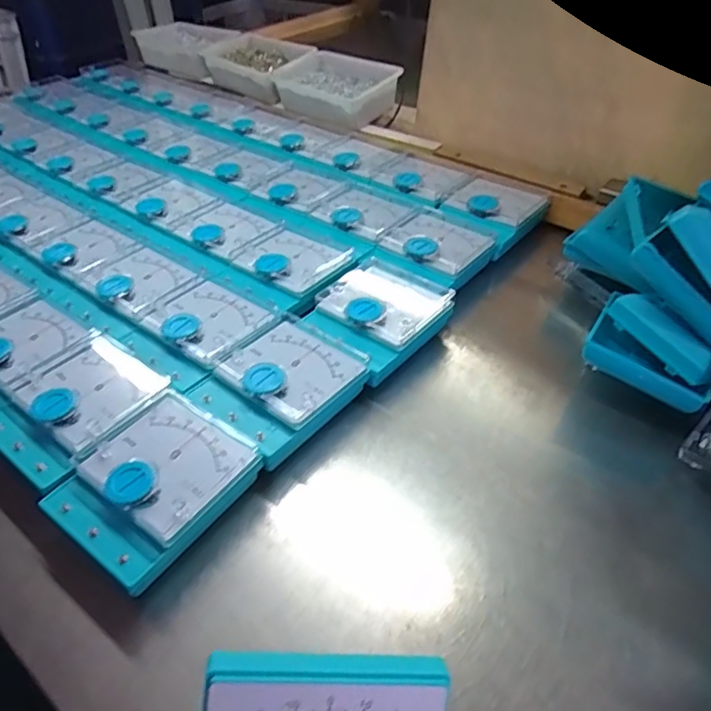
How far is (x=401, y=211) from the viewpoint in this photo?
621 millimetres

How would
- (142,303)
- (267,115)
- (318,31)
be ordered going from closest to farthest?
(142,303)
(267,115)
(318,31)

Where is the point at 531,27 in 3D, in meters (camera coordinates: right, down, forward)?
(0.200, -0.373, 0.632)

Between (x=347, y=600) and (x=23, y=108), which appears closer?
(x=347, y=600)

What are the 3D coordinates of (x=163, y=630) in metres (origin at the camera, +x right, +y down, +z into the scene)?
(-0.121, 0.173, 0.350)

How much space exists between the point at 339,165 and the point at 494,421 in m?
0.420

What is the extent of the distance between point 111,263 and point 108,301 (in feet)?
0.210

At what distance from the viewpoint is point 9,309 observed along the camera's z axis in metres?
0.500

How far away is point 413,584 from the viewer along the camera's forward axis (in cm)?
35.1

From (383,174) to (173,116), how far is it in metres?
0.386

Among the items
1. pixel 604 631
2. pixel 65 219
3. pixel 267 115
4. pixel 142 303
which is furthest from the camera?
pixel 267 115

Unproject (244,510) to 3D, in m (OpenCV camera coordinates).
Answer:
(-0.079, 0.110, 0.394)

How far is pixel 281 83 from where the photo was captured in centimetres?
83.3

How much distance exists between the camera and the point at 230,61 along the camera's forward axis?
902 mm

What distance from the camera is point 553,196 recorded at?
63.8 centimetres

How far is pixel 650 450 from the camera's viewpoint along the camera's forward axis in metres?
0.441

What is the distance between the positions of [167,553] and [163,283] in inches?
10.79

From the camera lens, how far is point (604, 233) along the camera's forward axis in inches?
20.53

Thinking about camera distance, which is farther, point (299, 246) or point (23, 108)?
point (23, 108)

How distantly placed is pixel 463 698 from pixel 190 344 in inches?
12.77

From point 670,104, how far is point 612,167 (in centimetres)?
8.1

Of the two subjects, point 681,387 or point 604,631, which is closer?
point 604,631

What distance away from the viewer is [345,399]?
44.6 cm
